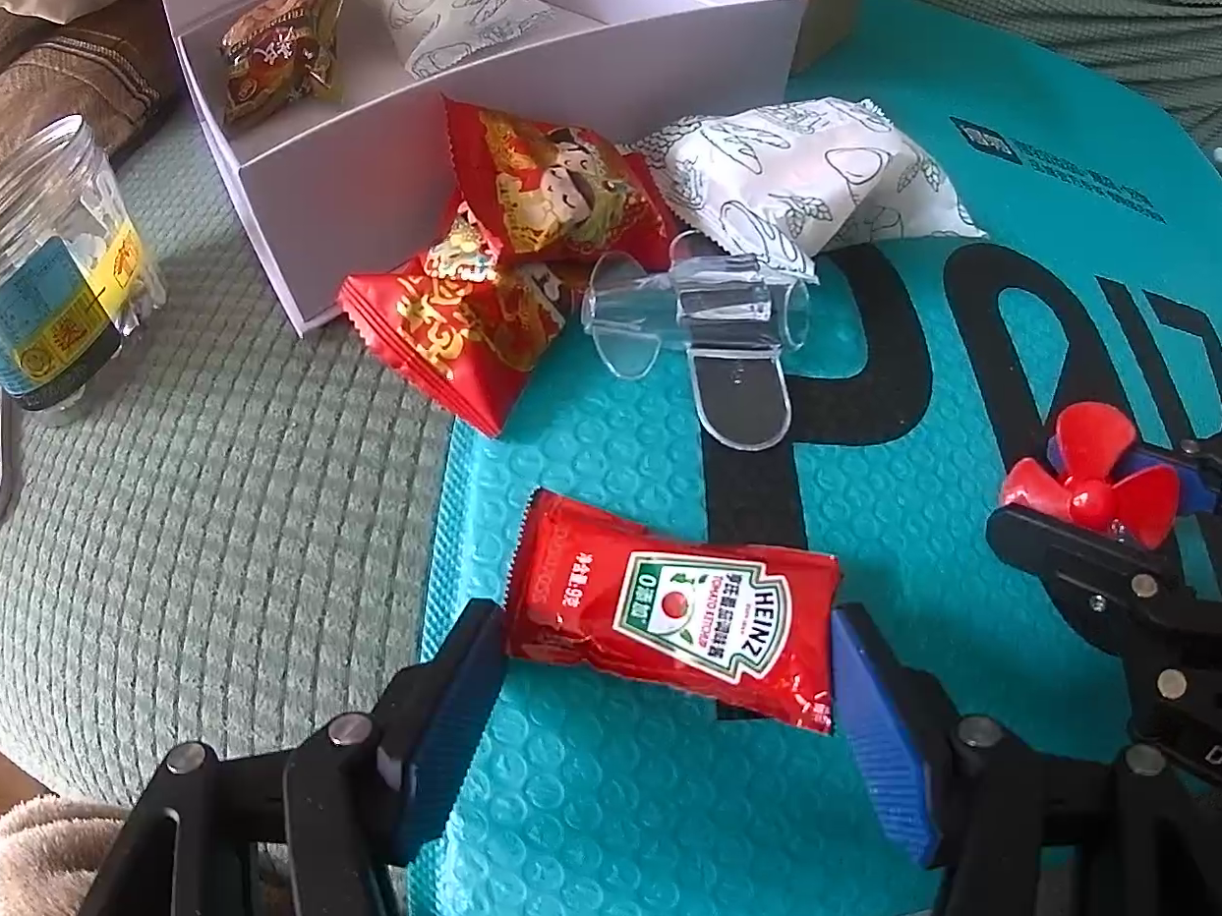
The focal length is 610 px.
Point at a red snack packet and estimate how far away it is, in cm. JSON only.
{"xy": [725, 622], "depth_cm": 11.4}
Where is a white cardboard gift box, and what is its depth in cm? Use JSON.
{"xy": [653, 36], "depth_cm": 16.5}
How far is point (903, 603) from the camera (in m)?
0.14
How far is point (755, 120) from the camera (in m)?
0.17
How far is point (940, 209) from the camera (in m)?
0.17
